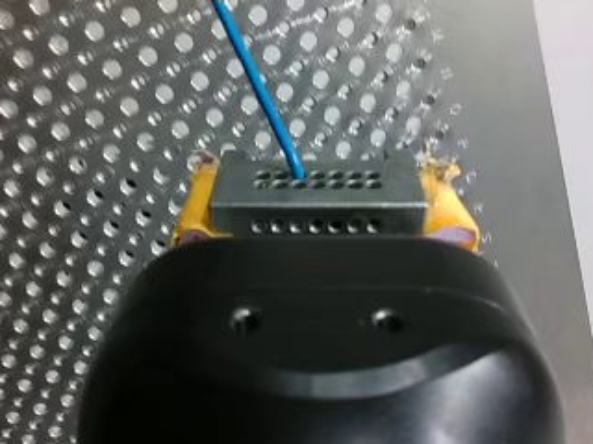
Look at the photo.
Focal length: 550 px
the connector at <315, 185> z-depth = 123 millimetres
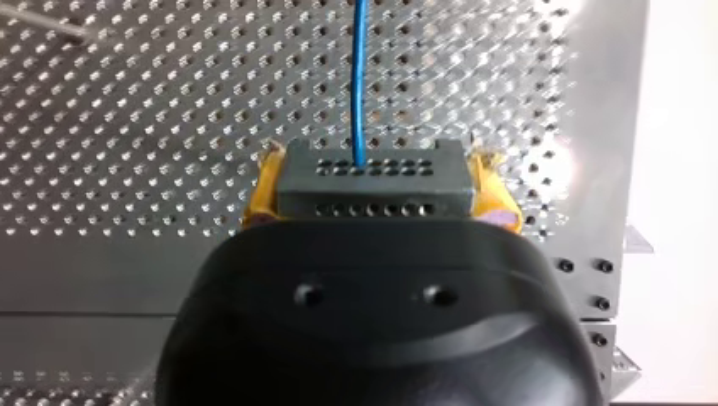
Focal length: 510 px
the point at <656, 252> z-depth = 405 millimetres
